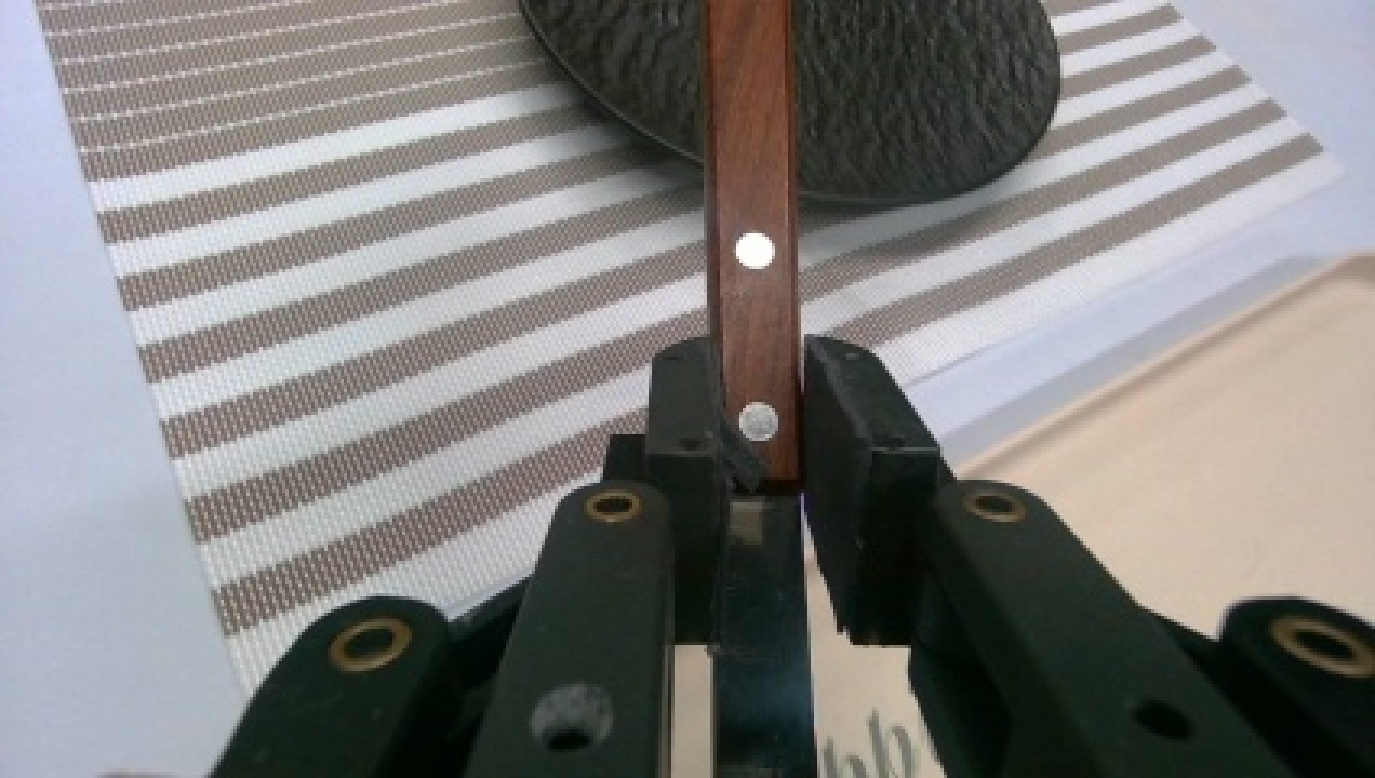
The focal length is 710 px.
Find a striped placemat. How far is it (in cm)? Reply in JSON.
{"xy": [403, 241], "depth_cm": 20.5}
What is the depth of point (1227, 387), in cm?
23.6
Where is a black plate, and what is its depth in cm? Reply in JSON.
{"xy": [929, 72], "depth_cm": 26.9}
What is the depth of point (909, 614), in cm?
7.9
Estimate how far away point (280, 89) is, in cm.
22.1
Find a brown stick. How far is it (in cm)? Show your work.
Location: (760, 47)
Edge pixels: (707, 245), (791, 243)
Size in pixels = √((791 − 707)² + (245 − 243)²) = 84 px
Real size ≈ 1.2 cm
Distance from the camera = focal length × real size ÷ size in pixels = 710 × 1.2 ÷ 84 = 10.1 cm
